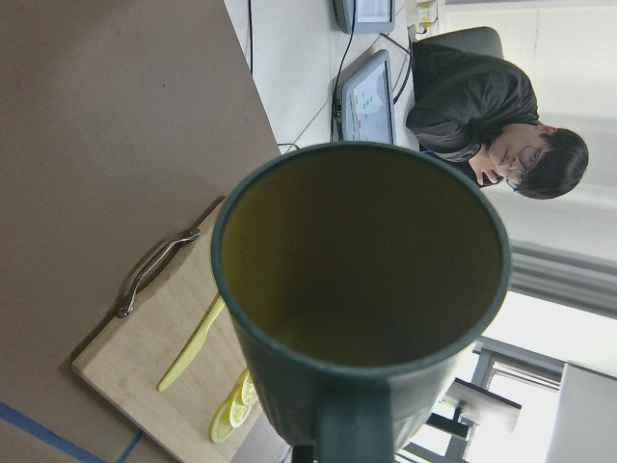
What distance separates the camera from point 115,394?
42.9 cm

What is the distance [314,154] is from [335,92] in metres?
0.79

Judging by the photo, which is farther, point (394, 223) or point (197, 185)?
point (197, 185)

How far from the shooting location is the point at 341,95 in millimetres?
870

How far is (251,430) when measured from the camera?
2.273 feet

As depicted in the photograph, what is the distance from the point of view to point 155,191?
1.436ft

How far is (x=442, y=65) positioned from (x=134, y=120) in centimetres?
110.7

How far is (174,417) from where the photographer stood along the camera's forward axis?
1.669 ft

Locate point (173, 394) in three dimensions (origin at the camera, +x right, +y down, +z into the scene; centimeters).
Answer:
(-15.1, 17.8, 50.0)

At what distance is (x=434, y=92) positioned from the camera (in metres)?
1.24

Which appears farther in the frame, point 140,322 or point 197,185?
point 197,185

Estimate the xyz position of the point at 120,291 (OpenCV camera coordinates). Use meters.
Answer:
(-0.180, 0.055, 0.429)

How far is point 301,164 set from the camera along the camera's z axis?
135mm

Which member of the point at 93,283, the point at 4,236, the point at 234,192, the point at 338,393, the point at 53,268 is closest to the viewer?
the point at 338,393

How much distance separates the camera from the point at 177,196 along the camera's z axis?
1.519ft

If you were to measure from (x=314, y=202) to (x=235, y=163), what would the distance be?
39.7 centimetres

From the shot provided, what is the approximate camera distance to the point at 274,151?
1.919 ft

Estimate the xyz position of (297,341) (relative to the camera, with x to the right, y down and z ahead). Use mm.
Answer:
(-5, 45, 186)

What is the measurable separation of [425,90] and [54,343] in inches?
45.81

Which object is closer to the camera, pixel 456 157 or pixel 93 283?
pixel 93 283

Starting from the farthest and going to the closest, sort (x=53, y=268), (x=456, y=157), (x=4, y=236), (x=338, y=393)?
(x=456, y=157), (x=53, y=268), (x=4, y=236), (x=338, y=393)

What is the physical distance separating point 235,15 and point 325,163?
55.9 centimetres

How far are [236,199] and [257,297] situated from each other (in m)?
0.05
